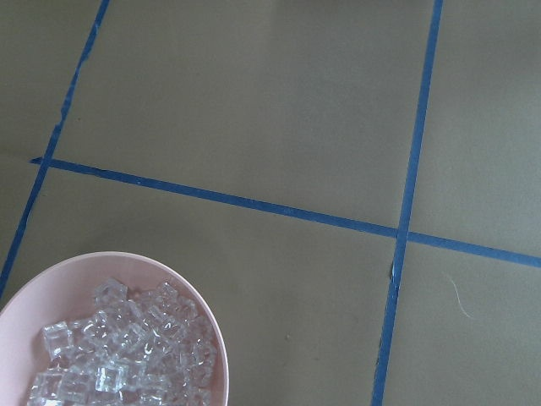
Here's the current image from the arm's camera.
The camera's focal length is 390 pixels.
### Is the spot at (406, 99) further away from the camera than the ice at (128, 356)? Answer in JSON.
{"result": true}

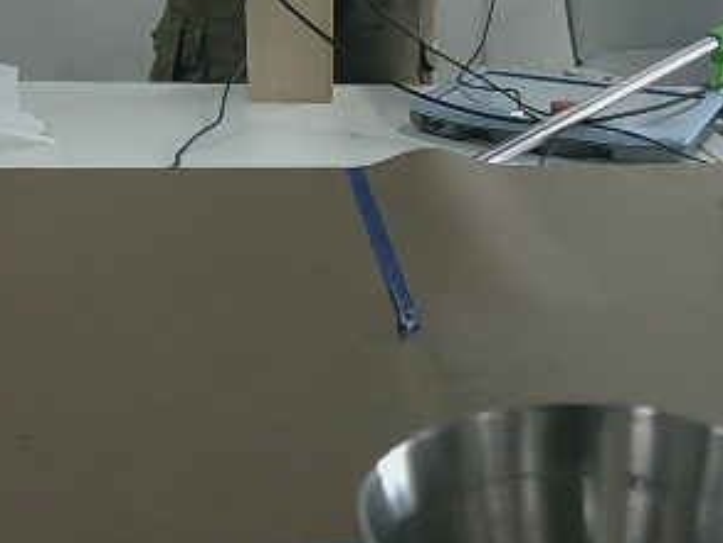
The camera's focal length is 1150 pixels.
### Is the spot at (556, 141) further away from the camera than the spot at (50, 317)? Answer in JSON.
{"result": true}

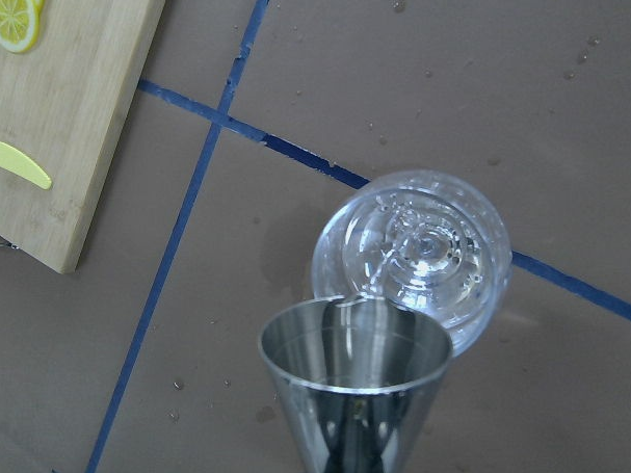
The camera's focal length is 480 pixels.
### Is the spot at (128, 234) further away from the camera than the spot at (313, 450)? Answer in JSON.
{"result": true}

